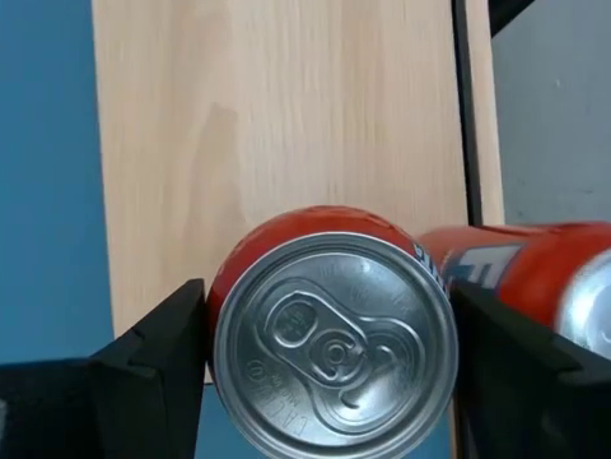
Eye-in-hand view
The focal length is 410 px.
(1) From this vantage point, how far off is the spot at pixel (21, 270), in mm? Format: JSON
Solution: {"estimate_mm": 247}
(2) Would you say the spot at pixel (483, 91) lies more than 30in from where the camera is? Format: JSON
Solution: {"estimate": false}
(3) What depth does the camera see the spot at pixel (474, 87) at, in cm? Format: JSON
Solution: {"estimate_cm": 25.5}
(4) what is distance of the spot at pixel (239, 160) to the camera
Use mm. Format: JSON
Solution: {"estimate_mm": 221}
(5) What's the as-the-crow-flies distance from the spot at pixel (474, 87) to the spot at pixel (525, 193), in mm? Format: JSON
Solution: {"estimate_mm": 1061}
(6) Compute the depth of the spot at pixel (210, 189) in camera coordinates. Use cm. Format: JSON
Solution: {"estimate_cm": 21.9}
